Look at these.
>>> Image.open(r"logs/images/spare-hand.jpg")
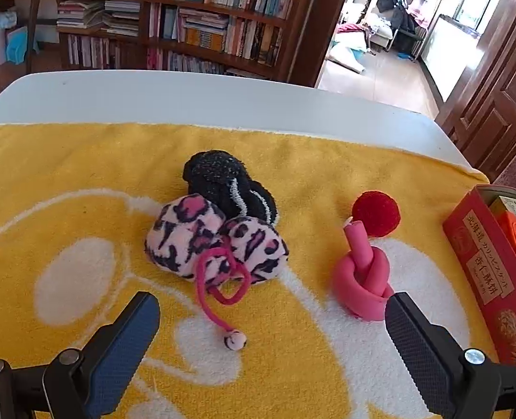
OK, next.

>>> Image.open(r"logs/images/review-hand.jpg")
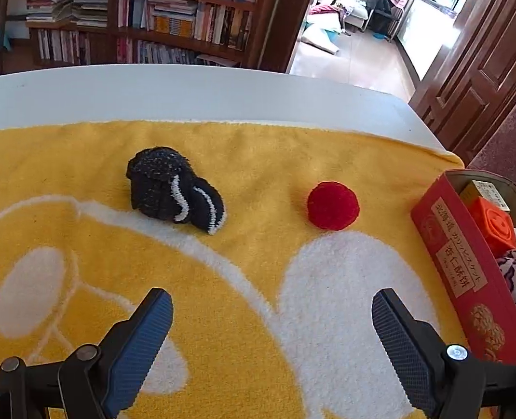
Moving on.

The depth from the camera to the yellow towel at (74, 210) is 20.3 centimetres.
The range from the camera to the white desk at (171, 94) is 33.7 centimetres.
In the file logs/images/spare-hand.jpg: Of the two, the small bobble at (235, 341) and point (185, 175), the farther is point (185, 175).
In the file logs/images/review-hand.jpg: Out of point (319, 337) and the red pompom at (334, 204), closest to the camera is point (319, 337).
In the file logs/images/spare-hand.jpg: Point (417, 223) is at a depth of 27.2 centimetres.
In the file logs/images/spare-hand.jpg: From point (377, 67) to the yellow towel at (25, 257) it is 354.4 centimetres.
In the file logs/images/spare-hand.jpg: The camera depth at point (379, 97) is 234.3 centimetres.
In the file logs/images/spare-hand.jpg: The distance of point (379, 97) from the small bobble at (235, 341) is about 266.8 centimetres.
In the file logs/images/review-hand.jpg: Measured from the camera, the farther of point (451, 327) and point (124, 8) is point (124, 8).
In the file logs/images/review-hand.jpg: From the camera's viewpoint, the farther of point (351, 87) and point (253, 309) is point (351, 87).
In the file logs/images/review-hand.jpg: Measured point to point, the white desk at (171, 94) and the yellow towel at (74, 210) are 19.9 centimetres apart.
